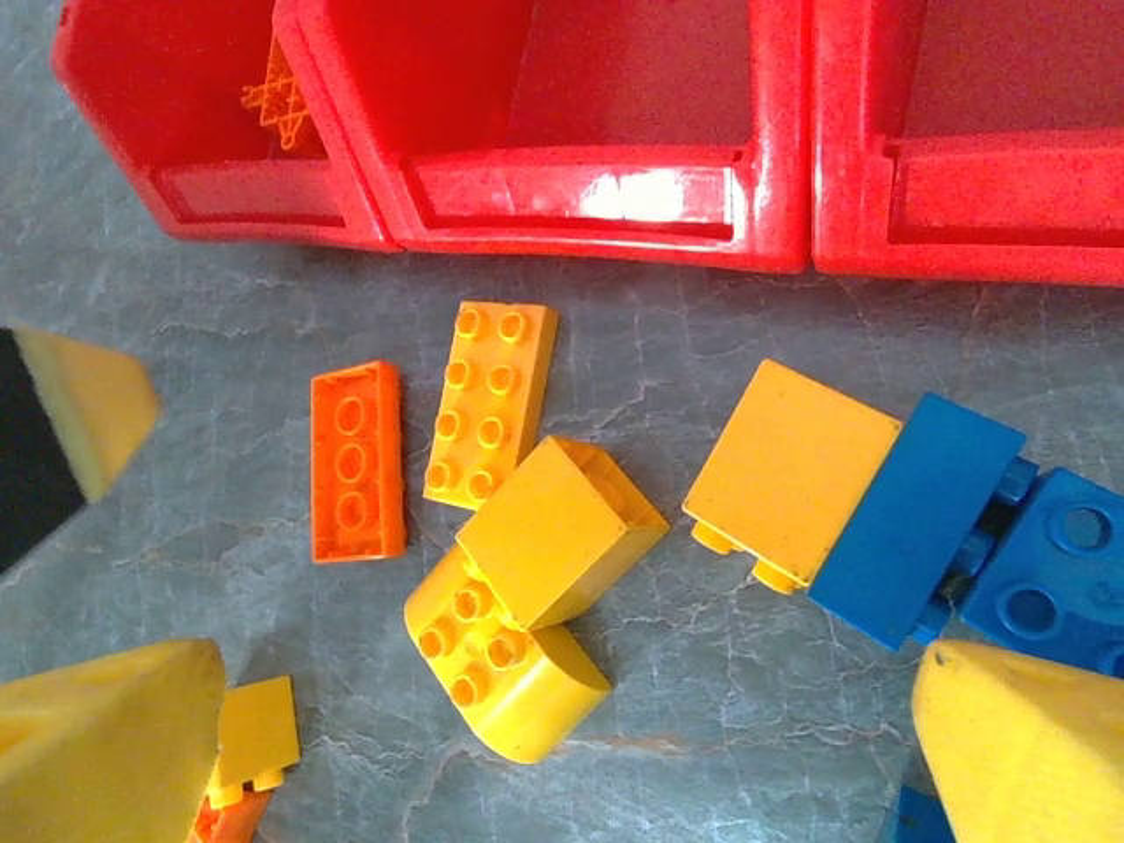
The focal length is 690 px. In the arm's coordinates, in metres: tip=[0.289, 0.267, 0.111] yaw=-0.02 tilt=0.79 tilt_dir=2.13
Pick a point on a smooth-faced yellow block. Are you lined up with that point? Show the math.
Smooth-faced yellow block: at (798, 455)
Going straight down, the gripper lands at: (750, 613)
Offset right in the picture ≈ 0.020 m
Offset up in the picture ≈ 0.035 m
Picture right, in the arm's axes = (cos(yaw), sin(yaw)) = (cos(-0.02), sin(-0.02)) = (1.000, -0.020)
Picture up, in the arm's axes = (-sin(yaw), cos(yaw)) = (0.020, 1.000)
Move = offset right × picture right + offset up × picture up = 0.020 × (1.000, -0.020) + 0.035 × (0.020, 1.000) = (0.021, 0.035) m
New position = tip + move = (0.289, 0.267) + (0.021, 0.035) = (0.310, 0.302) m
Length of the move = √(0.021² + 0.035²) = 0.041 m
Lined up (within 0.02 m)? 0.041 ≥ 0.02, so no
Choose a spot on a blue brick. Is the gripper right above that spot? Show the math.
Blue brick: at (954, 461)
Going straight down, the gripper lands at: (750, 613)
Offset right in the picture ≈ 0.049 m
Offset up in the picture ≈ 0.032 m
Picture right, in the arm's axes = (cos(yaw), sin(yaw)) = (cos(-0.02), sin(-0.02)) = (1.000, -0.020)
Picture up, in the arm's axes = (-sin(yaw), cos(yaw)) = (0.020, 1.000)
Move = offset right × picture right + offset up × picture up = 0.049 × (1.000, -0.020) + 0.032 × (0.020, 1.000) = (0.050, 0.031) m
New position = tip + move = (0.289, 0.267) + (0.050, 0.031) = (0.339, 0.298) m
Length of the move = √(0.050² + 0.031²) = 0.059 m
Lined up (within 0.02 m)? 0.059 ≥ 0.02, so no
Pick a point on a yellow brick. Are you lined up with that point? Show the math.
Yellow brick: at (485, 429)
Going straight down, the gripper lands at: (750, 613)
Offset right in the picture ≈ -0.072 m
Offset up in the picture ≈ 0.051 m
Picture right, in the arm's axes = (cos(yaw), sin(yaw)) = (cos(-0.02), sin(-0.02)) = (1.000, -0.020)
Picture up, in the arm's axes = (-sin(yaw), cos(yaw)) = (0.020, 1.000)
Move = offset right × picture right + offset up × picture up = -0.072 × (1.000, -0.020) + 0.051 × (0.020, 1.000) = (-0.071, 0.052) m
New position = tip + move = (0.289, 0.267) + (-0.071, 0.052) = (0.218, 0.319) m
Length of the move = √((-0.071)² + 0.052²) = 0.088 m
Lined up (within 0.02 m)? 0.088 ≥ 0.02, so no
